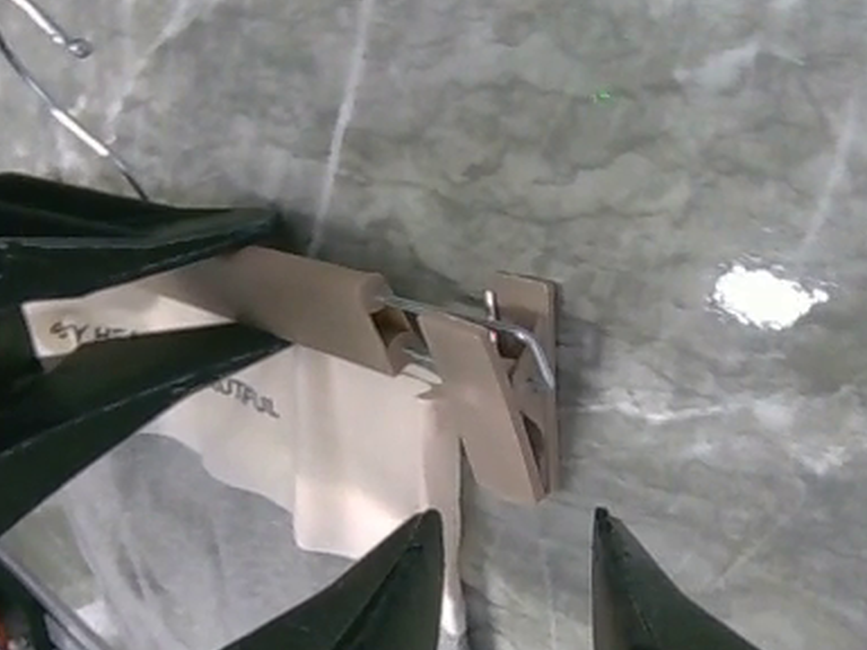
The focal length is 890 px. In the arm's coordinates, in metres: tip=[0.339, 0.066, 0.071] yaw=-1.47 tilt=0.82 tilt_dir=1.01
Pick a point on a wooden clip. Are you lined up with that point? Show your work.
Wooden clip: pixel (506, 405)
Going straight down, the gripper lands at: (702, 425)
Offset right in the picture ≈ -0.041 m
Offset up in the picture ≈ 0.000 m
Picture right, in the arm's axes = (cos(yaw), sin(yaw)) = (cos(-1.47), sin(-1.47)) = (0.101, -0.995)
Picture up, in the arm's axes = (-sin(yaw), cos(yaw)) = (0.995, 0.101)
Move = offset right × picture right + offset up × picture up = -0.041 × (0.101, -0.995) + 0.000 × (0.995, 0.101) = (-0.004, 0.041) m
Goal = tip + move = (0.339, 0.066) + (-0.004, 0.041) = (0.335, 0.107) m
Length of the move = √((-0.004)² + 0.041²) = 0.041 m
Lined up (within 0.02 m)? 0.041 ≥ 0.02, so no
